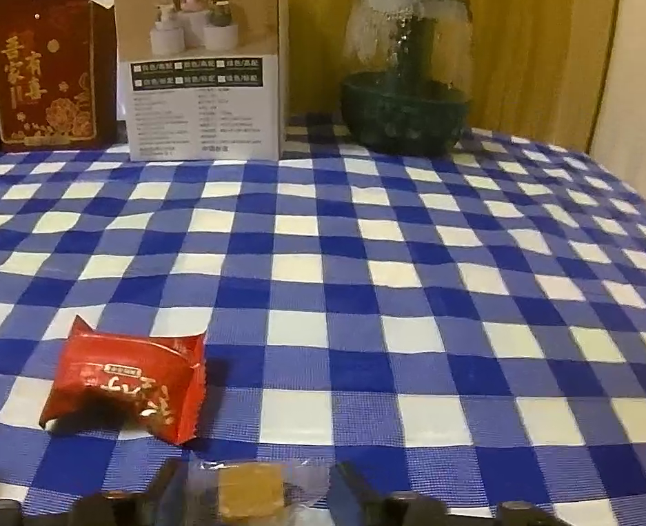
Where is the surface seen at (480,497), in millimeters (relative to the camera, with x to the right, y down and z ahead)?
(58, 81, 165)

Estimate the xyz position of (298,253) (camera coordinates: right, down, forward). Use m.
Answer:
(-0.014, -0.005, 0.302)

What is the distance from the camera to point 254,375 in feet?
0.687

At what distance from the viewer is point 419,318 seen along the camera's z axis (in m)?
0.257

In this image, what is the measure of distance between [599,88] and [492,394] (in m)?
0.545

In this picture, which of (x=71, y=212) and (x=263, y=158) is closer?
(x=71, y=212)

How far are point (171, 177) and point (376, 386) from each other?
0.258m

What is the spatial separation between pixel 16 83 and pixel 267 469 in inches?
17.54

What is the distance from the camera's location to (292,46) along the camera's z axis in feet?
1.717

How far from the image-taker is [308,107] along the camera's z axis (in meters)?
0.561

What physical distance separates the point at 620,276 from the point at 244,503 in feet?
1.016

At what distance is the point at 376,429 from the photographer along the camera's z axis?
0.623 feet

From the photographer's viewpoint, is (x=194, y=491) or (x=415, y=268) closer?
(x=194, y=491)

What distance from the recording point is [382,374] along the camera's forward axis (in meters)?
0.218

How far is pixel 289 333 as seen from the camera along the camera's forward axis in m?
0.238

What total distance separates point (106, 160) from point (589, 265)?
40.1 cm

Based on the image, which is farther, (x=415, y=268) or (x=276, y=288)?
(x=415, y=268)

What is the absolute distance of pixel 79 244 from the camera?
0.298 meters

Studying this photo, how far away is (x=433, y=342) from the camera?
24.0cm

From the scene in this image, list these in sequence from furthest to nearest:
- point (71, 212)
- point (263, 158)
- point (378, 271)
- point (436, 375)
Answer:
point (263, 158)
point (71, 212)
point (378, 271)
point (436, 375)

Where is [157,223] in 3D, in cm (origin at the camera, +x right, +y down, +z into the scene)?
(-10.7, -2.7, 32.5)

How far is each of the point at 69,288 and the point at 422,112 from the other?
33.9cm

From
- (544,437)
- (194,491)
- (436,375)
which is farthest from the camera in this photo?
(436,375)
